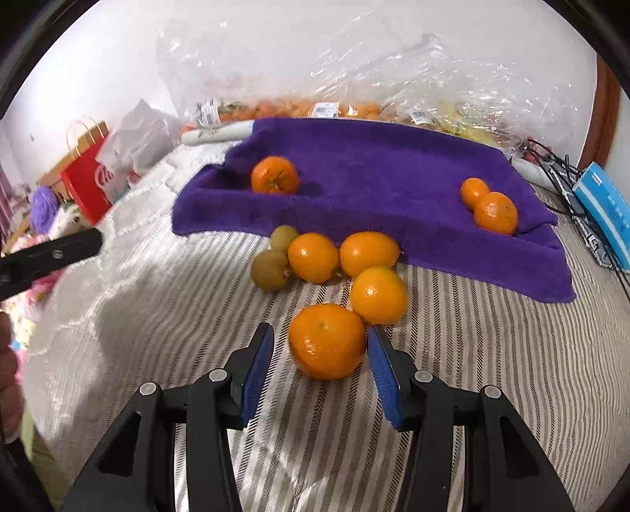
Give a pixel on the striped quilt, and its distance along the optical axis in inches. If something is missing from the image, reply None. [492, 335], 5.1 inches
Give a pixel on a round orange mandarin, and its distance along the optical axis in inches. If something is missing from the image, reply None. [327, 341], 4.3 inches
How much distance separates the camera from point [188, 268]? 7.3 inches
